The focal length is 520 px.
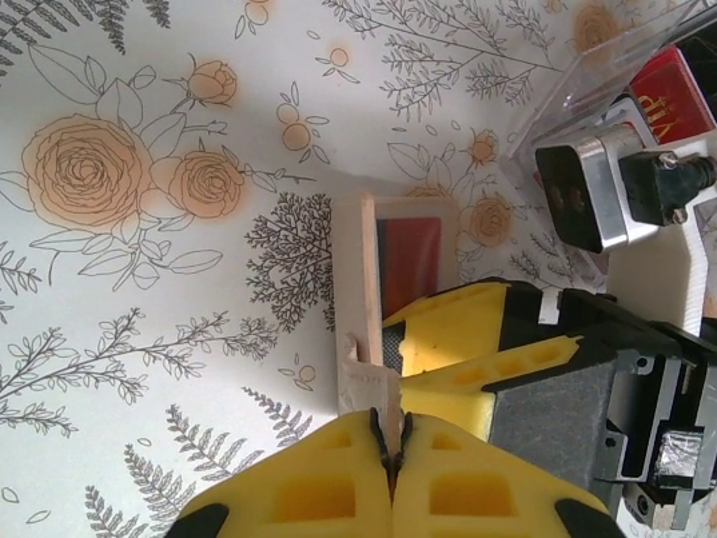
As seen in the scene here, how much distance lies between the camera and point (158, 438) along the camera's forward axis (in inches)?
7.97

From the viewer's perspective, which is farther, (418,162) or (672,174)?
(418,162)

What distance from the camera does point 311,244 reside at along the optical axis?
228 millimetres

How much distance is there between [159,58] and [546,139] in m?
0.189

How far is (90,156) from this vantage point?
186mm

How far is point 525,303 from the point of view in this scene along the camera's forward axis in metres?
0.222

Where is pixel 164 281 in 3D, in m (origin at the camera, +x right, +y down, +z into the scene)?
(-0.073, 0.004, 0.200)

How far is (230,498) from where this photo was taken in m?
0.067

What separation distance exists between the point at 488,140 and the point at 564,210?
91mm

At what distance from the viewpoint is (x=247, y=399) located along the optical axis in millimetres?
218

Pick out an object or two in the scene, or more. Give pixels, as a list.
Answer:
- card holder [357, 293]

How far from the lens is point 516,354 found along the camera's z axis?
15.7 centimetres

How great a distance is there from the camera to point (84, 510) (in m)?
0.192

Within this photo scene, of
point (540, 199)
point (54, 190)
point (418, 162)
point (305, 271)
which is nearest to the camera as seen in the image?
point (54, 190)

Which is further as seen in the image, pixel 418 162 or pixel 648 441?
pixel 418 162

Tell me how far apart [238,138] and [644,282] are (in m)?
0.166

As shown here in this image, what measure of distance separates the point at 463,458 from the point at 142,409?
0.524 ft

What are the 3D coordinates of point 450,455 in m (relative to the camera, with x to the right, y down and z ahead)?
(0.013, 0.027, 0.075)
